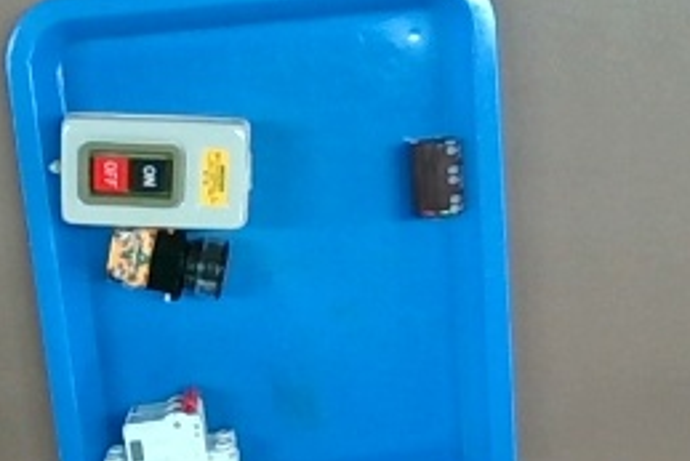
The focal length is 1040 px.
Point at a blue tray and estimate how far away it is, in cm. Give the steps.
Location: (350, 353)
Edge pixels: (39, 288), (508, 243)
Span in the image = sqrt((508 - 39)^2 + (288 - 243)^2) = 471 px
Physical span ≈ 26.1 cm
Distance from the camera = focal length * physical span / span in the image = 1040 * 26.1 / 471 = 57.6 cm
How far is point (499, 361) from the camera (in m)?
0.586
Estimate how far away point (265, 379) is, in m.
0.617
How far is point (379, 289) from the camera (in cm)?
60.5
